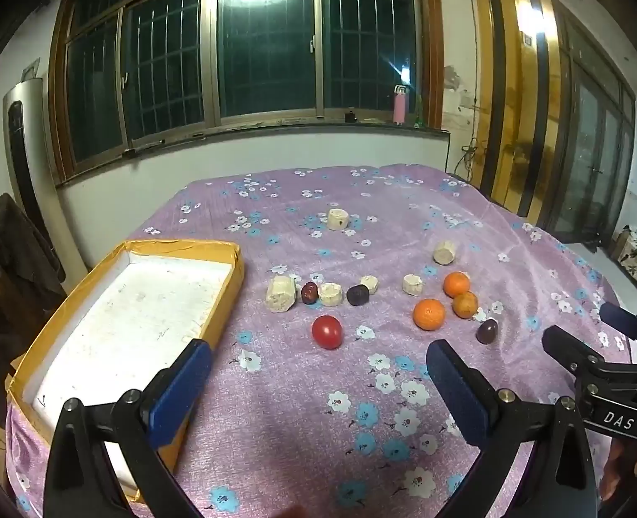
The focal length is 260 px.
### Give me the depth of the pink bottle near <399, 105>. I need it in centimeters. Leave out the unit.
116.7

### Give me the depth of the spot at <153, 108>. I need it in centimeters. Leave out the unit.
119.3

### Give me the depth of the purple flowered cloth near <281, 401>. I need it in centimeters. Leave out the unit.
18.5

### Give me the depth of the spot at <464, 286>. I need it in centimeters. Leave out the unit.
26.9

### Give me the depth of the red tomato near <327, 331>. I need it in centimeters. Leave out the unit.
22.4

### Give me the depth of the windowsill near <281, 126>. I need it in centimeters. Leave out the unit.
120.0

